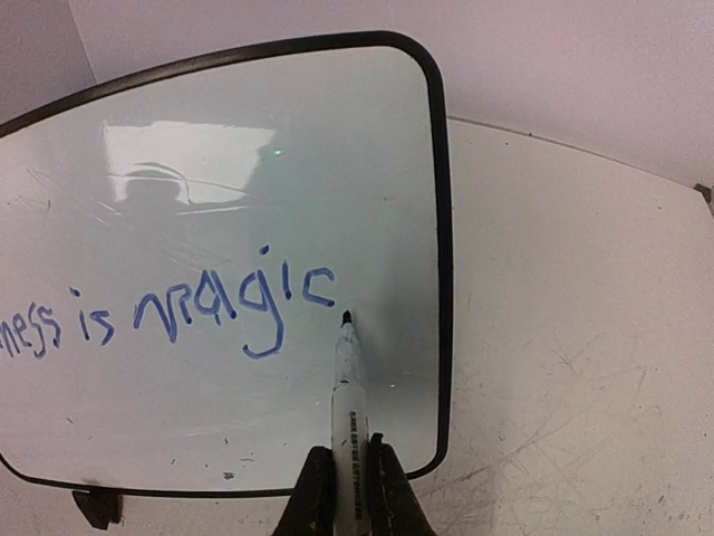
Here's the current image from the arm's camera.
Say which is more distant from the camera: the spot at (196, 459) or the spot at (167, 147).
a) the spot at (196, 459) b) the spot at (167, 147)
a
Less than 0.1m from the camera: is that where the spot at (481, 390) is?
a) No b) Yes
a
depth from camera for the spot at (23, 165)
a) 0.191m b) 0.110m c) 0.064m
b
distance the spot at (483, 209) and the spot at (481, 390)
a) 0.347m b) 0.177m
b
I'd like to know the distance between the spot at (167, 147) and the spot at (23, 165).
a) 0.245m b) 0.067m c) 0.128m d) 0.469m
b
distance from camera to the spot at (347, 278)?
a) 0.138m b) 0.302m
a
